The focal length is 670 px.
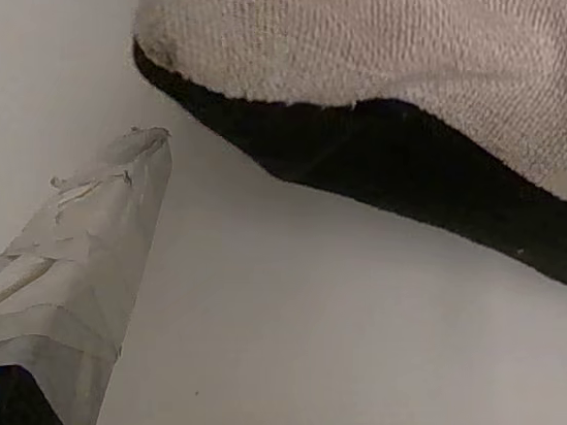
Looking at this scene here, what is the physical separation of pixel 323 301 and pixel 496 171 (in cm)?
8.6

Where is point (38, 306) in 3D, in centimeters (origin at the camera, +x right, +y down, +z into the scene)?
(-3.3, 1.3, 9.5)

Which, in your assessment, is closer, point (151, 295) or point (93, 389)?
point (93, 389)

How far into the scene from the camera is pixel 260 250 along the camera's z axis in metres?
0.231

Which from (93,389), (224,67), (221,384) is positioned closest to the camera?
(93,389)

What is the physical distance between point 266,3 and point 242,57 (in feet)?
0.046

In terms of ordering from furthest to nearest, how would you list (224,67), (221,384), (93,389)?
(221,384) > (224,67) > (93,389)

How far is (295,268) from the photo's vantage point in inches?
9.13

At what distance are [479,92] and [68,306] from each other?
4.14 inches

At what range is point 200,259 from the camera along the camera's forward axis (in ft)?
0.734

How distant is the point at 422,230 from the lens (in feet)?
0.830

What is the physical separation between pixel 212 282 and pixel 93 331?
0.116m

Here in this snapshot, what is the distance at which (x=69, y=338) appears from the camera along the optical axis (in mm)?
98

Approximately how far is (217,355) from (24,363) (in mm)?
128

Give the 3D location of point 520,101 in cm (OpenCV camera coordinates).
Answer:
(5.9, -2.8, 16.1)

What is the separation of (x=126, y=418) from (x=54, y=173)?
0.080 m

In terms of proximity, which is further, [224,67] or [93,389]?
[224,67]

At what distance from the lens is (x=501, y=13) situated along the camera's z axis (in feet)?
0.535

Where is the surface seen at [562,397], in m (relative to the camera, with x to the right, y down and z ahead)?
(0.102, 0.068, 0.239)

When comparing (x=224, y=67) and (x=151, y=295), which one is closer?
(x=224, y=67)

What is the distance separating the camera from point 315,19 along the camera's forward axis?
0.148 m

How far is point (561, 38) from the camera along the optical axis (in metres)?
0.167

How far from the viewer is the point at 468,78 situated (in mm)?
155
